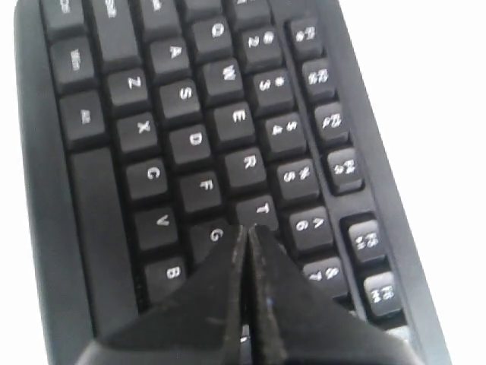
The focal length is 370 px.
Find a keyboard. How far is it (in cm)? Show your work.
Position in the image: (190, 144)
Endpoints: (26, 182), (393, 182)
Apparent span = 393 - 26 = 367 px
Actual span ≈ 14.4 cm
Depth = focal length · actual span / apparent span = 370 · 14.4 / 367 = 14.5 cm
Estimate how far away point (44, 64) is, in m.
0.155
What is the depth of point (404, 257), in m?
0.142
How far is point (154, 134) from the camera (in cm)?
14.6
